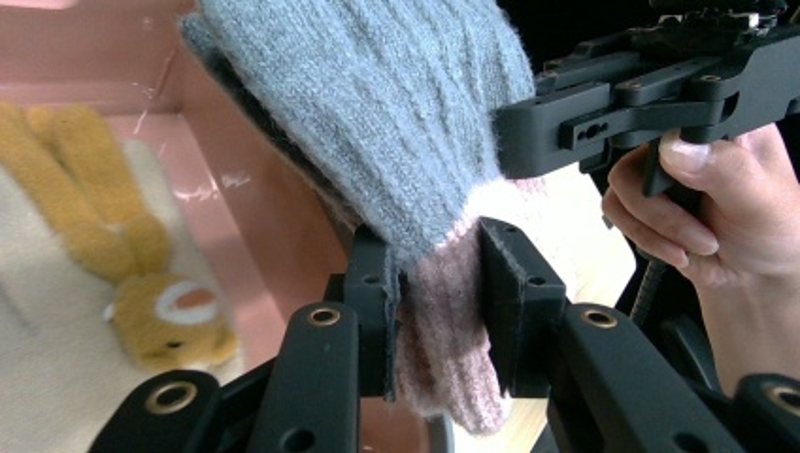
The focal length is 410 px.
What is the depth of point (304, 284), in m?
0.218
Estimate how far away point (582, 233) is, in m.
0.525
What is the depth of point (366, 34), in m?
0.094
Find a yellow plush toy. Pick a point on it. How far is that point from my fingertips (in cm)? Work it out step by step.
Where the fingertips would meet: at (434, 253), depth ≈ 11.4 cm
Yellow plush toy: at (63, 157), depth ≈ 17.8 cm
Forward = object depth - fingertip depth = 17.8 - 11.4 = 6.4 cm
Right of the fingertips ≈ -15.8 cm
Down from the fingertips ≈ -3.8 cm
Straight-line distance = √(forward² + right² + down²) = √(6.4² + (-15.8)² + (-3.8)²) = 17.5 cm
